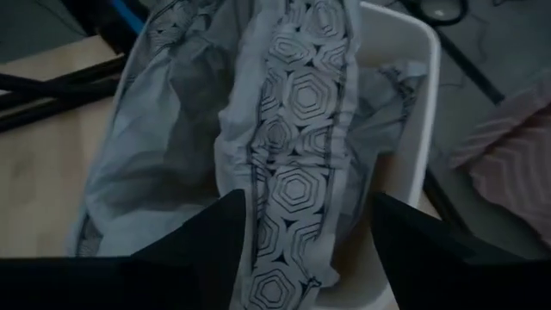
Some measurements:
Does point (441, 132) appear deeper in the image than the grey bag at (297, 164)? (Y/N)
Y
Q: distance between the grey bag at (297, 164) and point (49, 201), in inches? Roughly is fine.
Roughly 21in
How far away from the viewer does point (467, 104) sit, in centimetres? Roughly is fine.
Roughly 131cm
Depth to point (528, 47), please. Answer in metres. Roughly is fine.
Roughly 1.43m
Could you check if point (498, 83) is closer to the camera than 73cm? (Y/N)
N
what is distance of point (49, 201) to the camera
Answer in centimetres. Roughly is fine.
Roughly 46cm
